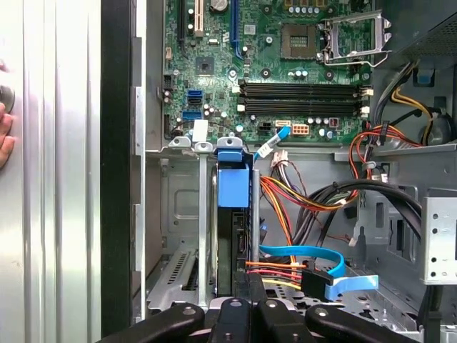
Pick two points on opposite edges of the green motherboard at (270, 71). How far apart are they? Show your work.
Actual size ≈ 24.4 cm
Edge pixels: (164, 70), (370, 72)
Apparent size = √((370 − 164)² + (72 − 70)²) = 206 px
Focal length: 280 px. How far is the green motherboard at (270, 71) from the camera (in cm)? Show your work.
Depth = focal length × actual size ÷ apparent size = 280 × 24.4 ÷ 206 = 33.2 cm
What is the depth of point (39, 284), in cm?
35.6
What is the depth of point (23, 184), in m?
0.35
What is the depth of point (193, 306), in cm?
10.7
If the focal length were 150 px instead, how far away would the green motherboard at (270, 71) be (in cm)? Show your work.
Depth = focal length × actual size ÷ apparent size = 150 × 24.4 ÷ 206 = 17.8 cm
